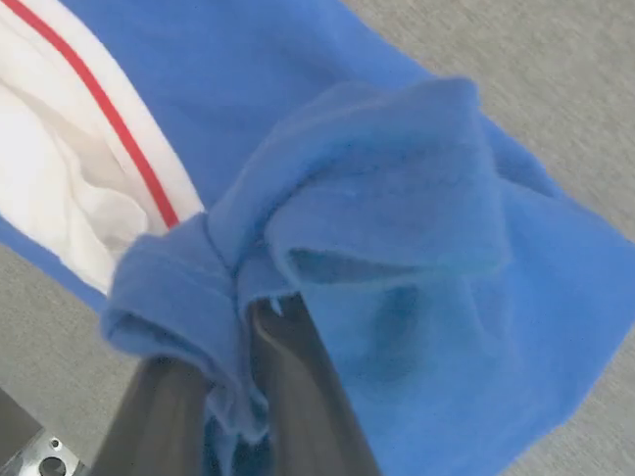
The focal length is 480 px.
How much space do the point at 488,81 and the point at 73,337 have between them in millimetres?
186

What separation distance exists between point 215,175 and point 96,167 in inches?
1.71

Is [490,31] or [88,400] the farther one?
[88,400]

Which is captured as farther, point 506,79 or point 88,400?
point 88,400

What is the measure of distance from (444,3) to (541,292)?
0.098 metres

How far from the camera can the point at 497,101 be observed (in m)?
0.175

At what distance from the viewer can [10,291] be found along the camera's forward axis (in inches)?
7.45

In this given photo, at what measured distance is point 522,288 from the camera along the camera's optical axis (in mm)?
163

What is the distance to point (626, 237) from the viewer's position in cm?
18.4

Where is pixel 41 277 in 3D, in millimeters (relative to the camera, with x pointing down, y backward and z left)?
(18, -187, 115)

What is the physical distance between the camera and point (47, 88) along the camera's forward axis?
15.8 cm

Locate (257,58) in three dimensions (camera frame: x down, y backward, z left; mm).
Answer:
(-62, -163, 20)

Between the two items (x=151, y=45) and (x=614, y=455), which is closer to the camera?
(x=151, y=45)

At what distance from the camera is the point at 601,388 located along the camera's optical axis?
19.2cm

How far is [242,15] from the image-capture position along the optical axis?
6.28 inches

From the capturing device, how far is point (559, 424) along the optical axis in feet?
0.582

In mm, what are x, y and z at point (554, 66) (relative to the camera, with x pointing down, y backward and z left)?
(-57, -174, -77)

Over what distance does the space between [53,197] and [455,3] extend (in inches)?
6.04

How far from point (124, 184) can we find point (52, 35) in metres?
0.061

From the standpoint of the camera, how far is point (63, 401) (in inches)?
7.85

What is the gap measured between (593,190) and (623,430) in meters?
0.086
